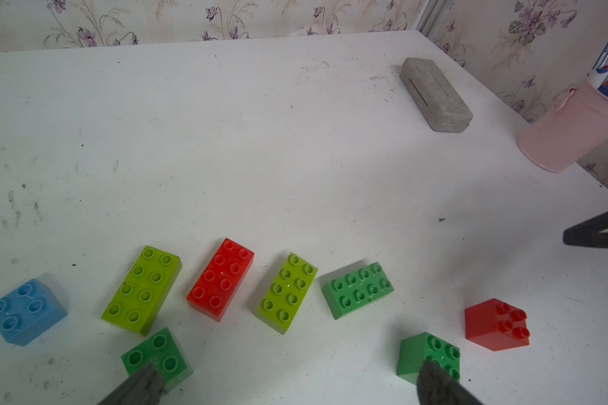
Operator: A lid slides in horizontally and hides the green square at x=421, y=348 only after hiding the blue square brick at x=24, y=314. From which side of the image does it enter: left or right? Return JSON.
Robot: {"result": "left"}
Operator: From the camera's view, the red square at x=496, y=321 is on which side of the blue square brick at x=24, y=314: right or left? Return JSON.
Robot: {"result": "right"}
